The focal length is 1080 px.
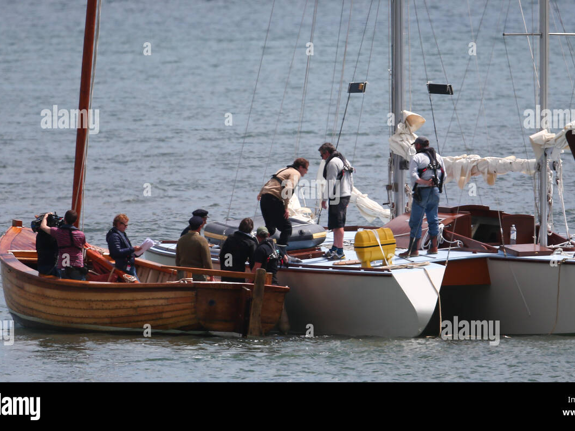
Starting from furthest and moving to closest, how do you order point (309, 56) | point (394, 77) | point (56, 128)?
point (56, 128) → point (309, 56) → point (394, 77)

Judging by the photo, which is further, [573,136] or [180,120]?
[180,120]

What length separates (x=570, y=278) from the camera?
1517 cm

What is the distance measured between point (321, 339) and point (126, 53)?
51938mm

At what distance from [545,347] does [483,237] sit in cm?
347

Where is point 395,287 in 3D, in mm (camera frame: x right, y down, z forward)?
(1493, 989, 14839)

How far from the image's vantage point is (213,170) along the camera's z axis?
35654mm

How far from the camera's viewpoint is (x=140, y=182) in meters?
33.6

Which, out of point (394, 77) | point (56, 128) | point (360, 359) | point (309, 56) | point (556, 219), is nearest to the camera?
point (360, 359)

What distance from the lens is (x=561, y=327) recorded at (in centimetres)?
1550

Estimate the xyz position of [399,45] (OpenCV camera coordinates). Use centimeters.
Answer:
(191, -291, 1845)

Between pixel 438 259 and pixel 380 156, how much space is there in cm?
2153

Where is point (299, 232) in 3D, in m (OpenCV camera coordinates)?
(0.19, 0.27, 16.97)

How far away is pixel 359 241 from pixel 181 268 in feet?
8.46

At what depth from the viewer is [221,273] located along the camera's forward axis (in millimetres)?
15414

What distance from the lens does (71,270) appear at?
16017 mm

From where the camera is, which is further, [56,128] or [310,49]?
[56,128]

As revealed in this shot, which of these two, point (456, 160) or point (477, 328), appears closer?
point (477, 328)

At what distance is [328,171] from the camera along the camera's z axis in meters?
16.5

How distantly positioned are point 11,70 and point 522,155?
111 ft

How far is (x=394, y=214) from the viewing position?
18.7 meters

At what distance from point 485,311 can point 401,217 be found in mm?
2371
